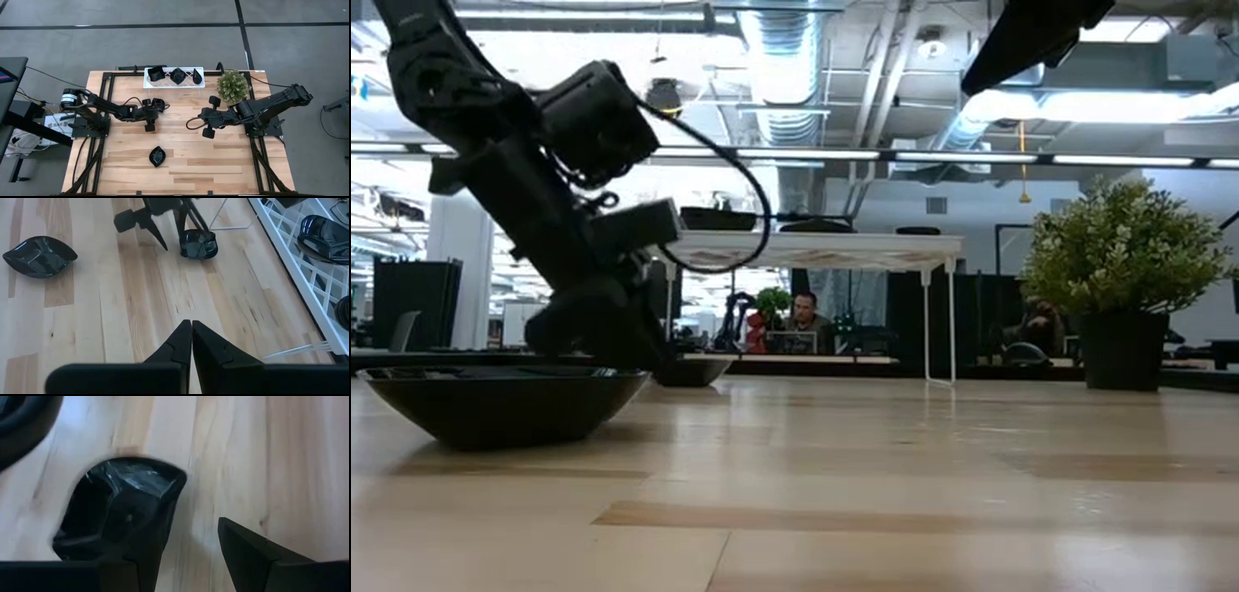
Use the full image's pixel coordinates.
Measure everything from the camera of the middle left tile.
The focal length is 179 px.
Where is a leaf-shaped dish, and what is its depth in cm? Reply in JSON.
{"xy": [40, 255], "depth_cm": 29.9}
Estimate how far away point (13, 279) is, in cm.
29.1
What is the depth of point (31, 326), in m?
0.273
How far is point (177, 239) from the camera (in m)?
0.403
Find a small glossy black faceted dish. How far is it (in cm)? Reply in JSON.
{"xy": [199, 244], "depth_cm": 39.3}
